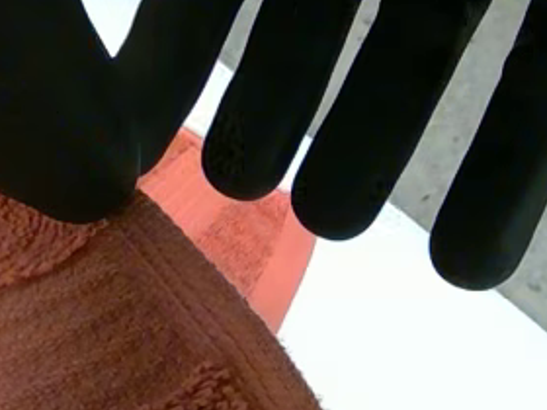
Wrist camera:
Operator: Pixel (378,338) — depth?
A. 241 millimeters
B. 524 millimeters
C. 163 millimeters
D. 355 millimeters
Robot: D. 355 millimeters
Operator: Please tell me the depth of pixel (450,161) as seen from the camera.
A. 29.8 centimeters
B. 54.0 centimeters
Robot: B. 54.0 centimeters
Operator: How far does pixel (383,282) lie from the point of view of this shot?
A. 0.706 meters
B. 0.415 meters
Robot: B. 0.415 meters
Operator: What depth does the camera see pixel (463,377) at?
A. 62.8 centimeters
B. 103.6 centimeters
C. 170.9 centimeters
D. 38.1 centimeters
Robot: D. 38.1 centimeters
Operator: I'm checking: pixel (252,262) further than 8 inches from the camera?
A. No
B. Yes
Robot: B. Yes
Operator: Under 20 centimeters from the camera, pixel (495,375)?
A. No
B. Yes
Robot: A. No
